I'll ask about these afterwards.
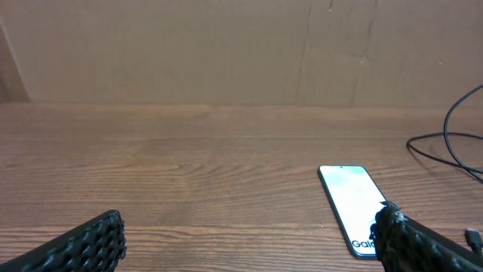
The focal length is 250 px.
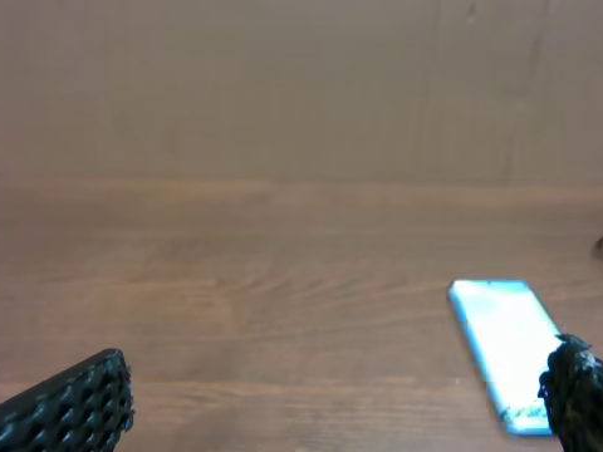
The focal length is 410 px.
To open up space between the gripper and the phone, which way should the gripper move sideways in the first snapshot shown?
left
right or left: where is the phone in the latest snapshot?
right
